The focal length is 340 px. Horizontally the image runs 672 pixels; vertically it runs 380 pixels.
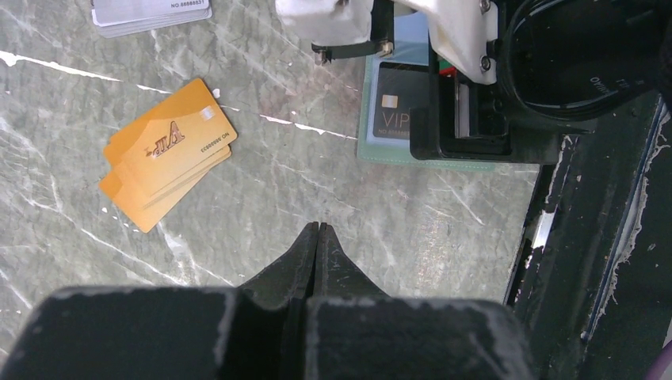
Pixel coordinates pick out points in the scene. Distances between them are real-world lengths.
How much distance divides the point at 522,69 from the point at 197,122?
8.61 inches

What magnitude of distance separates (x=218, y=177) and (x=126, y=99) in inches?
3.67

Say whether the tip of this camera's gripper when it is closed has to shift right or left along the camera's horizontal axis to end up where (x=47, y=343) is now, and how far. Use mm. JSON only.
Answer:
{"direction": "left", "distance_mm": 20}

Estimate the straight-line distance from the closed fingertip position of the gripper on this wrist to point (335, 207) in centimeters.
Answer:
11.7

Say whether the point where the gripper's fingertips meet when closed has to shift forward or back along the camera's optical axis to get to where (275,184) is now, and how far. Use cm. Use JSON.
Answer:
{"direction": "forward", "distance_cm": 11.6}

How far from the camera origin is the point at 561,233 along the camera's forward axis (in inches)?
10.38

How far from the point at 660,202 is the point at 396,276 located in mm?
207

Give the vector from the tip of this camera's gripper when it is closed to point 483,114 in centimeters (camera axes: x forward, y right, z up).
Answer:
(-1.9, 6.3, 4.7)

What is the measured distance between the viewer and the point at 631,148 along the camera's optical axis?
0.258 meters

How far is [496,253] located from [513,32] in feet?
0.622

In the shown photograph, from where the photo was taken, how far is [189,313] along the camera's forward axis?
0.107ft

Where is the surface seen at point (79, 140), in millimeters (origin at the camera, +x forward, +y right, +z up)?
(265, -200, 40)

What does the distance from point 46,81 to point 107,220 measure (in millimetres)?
116

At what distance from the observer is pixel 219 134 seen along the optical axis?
259mm

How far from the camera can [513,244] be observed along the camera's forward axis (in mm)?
266

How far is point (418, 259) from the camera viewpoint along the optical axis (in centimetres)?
26.8

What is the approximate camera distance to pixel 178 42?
0.259m

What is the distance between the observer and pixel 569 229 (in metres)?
0.263

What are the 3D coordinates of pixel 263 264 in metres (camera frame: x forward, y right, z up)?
(0.270, -0.056, -0.057)

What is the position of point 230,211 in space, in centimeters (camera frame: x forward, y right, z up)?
(26.7, -8.2, -1.5)

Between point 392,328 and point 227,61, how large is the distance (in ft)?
0.879

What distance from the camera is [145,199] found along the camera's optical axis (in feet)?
0.870
